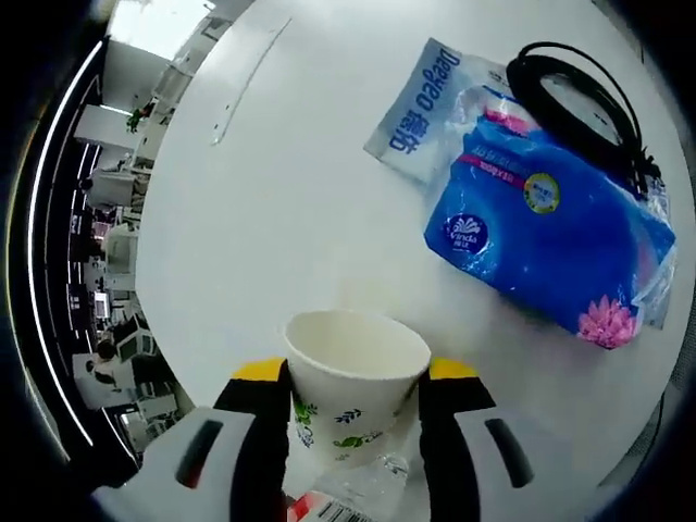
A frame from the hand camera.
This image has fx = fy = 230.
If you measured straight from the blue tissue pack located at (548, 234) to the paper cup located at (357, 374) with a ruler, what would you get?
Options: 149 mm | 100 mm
100 mm
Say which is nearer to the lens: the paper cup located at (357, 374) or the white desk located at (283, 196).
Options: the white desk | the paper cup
the paper cup
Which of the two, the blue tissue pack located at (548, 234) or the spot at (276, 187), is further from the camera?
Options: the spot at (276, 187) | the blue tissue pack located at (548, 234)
the spot at (276, 187)
